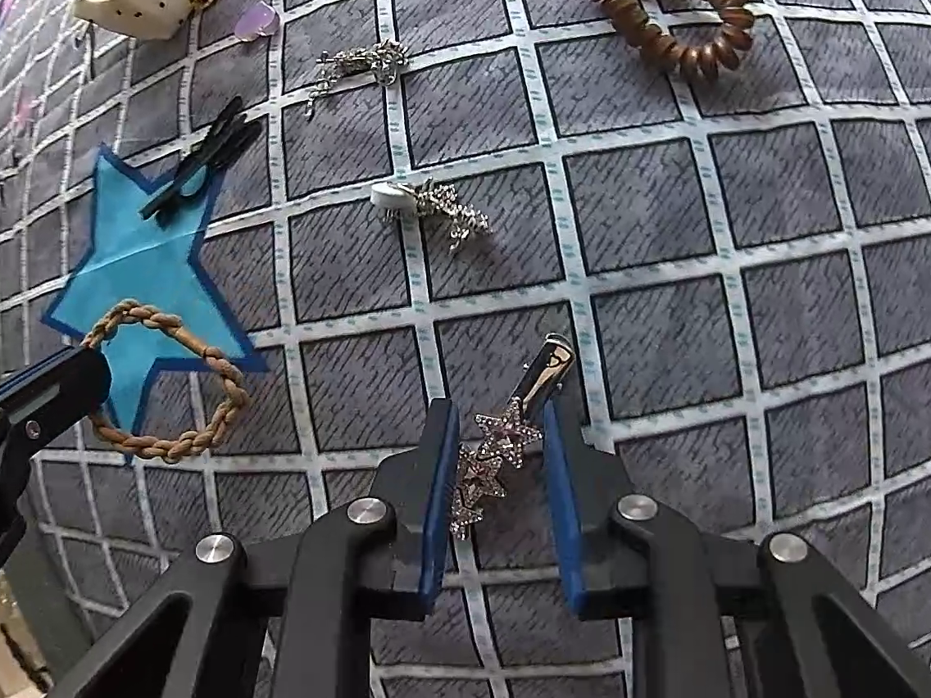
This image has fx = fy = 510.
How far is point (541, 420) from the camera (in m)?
0.131
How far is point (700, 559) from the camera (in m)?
0.061
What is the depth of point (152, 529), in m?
0.147
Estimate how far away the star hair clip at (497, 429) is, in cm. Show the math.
True size ~ 1.8 cm
Edges: (476, 414), (529, 452)
Size in pixels = sqrt((529 - 476)**2 + (452 - 414)**2) = 65 px
Distance = focal length * true size / size in pixels = 510 * 1.8 / 65 = 14.1 cm
